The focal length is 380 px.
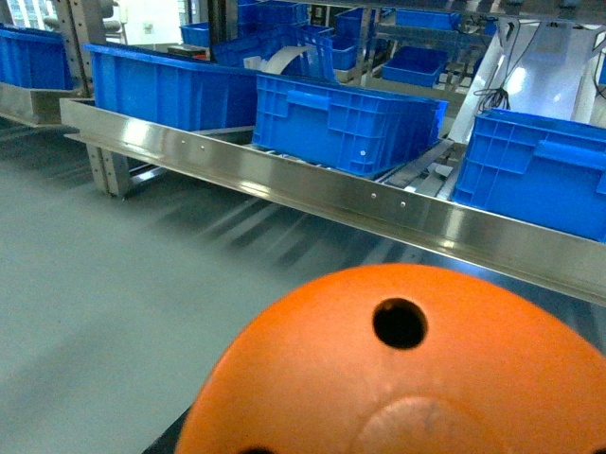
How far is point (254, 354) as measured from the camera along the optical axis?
2.84 inches

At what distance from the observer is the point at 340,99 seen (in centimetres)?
77.2

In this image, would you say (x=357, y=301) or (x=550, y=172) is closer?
(x=357, y=301)

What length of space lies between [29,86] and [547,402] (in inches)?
58.14

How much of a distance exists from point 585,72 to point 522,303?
1.89 meters

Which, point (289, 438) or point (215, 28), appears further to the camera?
point (215, 28)

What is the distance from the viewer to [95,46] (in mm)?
920

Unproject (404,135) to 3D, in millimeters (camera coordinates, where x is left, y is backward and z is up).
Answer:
(-242, -931, 245)

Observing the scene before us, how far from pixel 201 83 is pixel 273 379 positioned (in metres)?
0.92

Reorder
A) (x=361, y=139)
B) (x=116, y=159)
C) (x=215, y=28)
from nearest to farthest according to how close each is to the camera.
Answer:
(x=361, y=139), (x=116, y=159), (x=215, y=28)

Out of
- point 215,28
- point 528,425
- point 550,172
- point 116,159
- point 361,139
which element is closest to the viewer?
point 528,425

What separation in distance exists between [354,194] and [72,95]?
1.00 m

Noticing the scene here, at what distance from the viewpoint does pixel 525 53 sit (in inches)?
59.19

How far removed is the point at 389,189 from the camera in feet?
2.31

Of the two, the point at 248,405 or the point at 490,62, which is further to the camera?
the point at 490,62

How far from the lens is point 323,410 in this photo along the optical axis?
0.06 metres

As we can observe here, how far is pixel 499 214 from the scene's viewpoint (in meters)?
0.69

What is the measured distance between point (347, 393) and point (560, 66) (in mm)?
1873

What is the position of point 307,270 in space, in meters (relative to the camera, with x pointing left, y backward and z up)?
(-0.001, -1.102, -0.103)

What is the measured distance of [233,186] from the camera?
0.85 metres

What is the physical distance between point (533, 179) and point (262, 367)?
71.6 centimetres

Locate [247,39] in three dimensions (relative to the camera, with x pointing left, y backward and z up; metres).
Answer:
(0.200, -1.276, 0.665)

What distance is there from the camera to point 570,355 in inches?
2.71
